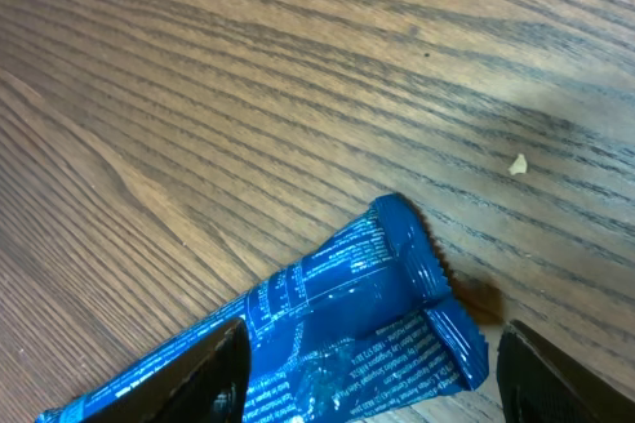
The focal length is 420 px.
If the hand keeps moving straight where it points, how far until the fingertips are level with the blue packet at (368,283)? (Unit: centimetres) Reply in plain English.
Answer: Around 3.0 cm forward.
Relative to my fingertips, how far to the side is the blue packet at (368,283)? (Unit: centimetres) Reply in plain English.
Answer: Close to 0.1 cm to the left.
